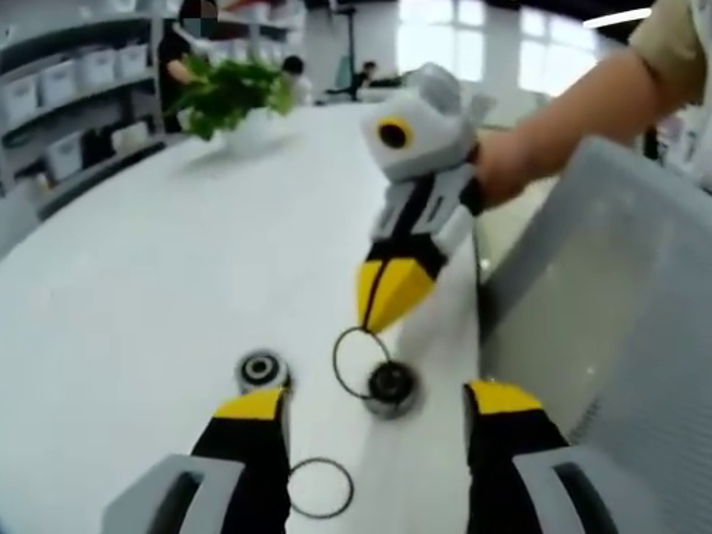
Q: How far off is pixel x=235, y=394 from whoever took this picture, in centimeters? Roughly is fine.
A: About 21 cm
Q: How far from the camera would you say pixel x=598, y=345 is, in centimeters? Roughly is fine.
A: About 15 cm
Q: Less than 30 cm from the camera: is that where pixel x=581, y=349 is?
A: Yes
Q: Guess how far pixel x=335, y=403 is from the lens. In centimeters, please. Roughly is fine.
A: About 20 cm
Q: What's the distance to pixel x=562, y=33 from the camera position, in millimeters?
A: About 2831 mm
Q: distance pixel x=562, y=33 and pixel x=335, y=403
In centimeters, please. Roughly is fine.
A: About 573 cm
